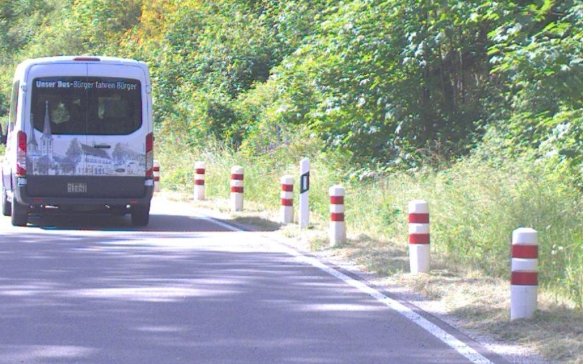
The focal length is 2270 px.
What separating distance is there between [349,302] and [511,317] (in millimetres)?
2203

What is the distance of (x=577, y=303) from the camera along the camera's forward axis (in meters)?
19.8

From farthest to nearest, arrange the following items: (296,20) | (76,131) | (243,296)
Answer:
(296,20) → (76,131) → (243,296)

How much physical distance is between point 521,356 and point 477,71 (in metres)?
22.3

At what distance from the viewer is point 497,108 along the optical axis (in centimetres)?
3455

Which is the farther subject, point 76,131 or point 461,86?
point 461,86

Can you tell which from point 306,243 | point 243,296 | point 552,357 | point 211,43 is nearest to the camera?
point 552,357

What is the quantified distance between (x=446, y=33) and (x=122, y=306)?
16.0 metres

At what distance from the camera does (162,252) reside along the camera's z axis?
26.6m

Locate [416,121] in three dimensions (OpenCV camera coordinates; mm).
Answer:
(1949, -938, 35402)

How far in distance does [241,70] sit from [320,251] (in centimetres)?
3355

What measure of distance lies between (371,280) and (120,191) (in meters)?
9.62

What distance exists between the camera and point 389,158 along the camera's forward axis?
125 ft

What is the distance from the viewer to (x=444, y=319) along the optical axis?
60.2ft

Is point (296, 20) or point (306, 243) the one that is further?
point (296, 20)

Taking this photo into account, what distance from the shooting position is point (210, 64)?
235 ft

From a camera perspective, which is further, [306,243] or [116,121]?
[116,121]

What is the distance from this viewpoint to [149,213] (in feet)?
107

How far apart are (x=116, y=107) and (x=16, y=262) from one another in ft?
23.0

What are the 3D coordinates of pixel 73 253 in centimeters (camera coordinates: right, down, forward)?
(-253, 83, 2638)

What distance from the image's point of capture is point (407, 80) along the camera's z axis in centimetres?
3558

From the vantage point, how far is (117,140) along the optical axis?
31.7m

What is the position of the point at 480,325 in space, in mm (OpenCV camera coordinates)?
(1478, 1117, 17781)
